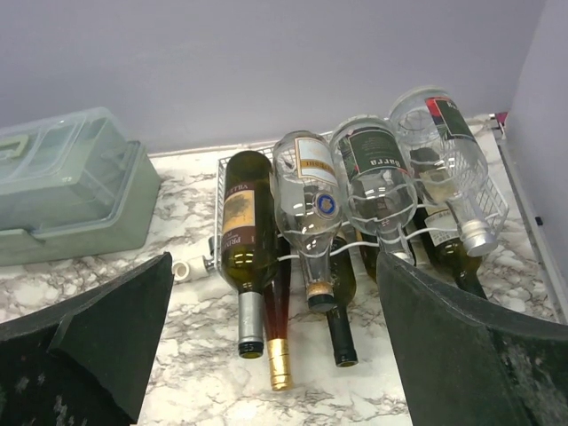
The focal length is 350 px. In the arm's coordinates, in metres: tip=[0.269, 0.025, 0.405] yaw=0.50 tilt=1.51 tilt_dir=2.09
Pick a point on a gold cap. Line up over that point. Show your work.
Gold cap: at (280, 359)
Going straight down, the gripper lands at: (351, 403)
Gap right in the image ≈ -0.085 m
Gap up in the image ≈ 0.050 m
Image right, in the arm's axes = (cos(yaw), sin(yaw)) = (cos(0.50), sin(0.50)) = (0.878, 0.479)
Image up, in the arm's axes = (-sin(yaw), cos(yaw)) = (-0.479, 0.878)
Move = gap right × image right + gap up × image up = -0.085 × (0.878, 0.479) + 0.050 × (-0.479, 0.878) = (-0.099, 0.003) m
New position = tip + move = (0.269, 0.025) + (-0.099, 0.003) = (0.170, 0.028) m
Length of the move = √((-0.099)² + 0.003²) = 0.099 m
Lined up to begin with (within 0.02 m)? 0.099 ≥ 0.02, so no
